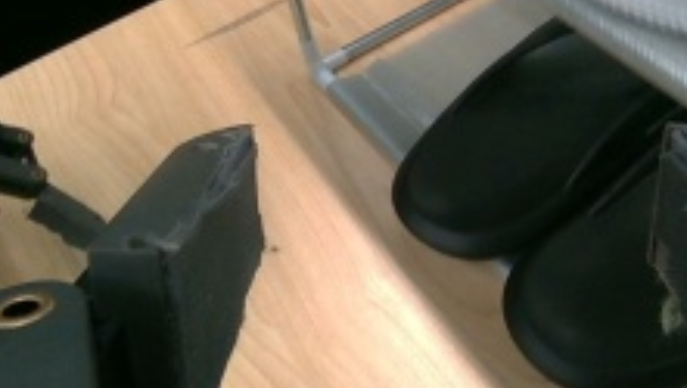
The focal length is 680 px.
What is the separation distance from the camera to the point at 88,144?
46.6 cm

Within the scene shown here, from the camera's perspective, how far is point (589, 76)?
14.56 inches

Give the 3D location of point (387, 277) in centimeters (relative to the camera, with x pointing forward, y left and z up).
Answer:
(36.2, -2.4, -4.4)

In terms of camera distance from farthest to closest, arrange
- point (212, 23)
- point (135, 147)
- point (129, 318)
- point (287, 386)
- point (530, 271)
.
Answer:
point (212, 23) > point (135, 147) > point (287, 386) > point (530, 271) > point (129, 318)

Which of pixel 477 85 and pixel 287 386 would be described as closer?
pixel 287 386

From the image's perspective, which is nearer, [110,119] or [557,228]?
[557,228]

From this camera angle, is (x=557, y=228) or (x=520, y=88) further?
(x=520, y=88)

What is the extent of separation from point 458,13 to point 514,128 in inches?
5.82

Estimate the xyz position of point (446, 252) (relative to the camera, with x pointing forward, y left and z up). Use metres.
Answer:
(0.332, -0.051, -0.029)

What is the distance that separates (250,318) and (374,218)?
3.39 inches

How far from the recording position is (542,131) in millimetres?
353

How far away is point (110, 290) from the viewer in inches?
2.83

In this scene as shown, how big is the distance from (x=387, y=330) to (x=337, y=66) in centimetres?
19.4

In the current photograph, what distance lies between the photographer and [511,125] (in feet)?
1.180

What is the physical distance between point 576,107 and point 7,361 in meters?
0.340

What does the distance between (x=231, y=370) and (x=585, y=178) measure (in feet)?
0.661

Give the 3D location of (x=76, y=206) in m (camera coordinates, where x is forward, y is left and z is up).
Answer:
(0.358, 0.135, -0.006)

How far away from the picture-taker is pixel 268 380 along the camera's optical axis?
13.49 inches

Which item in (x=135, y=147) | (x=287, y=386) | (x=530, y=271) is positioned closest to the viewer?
(x=530, y=271)

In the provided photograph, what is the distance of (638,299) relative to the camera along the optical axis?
290 millimetres

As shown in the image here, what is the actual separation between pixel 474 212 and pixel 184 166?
0.258m

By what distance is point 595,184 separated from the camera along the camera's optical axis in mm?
329

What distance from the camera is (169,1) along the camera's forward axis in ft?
1.794
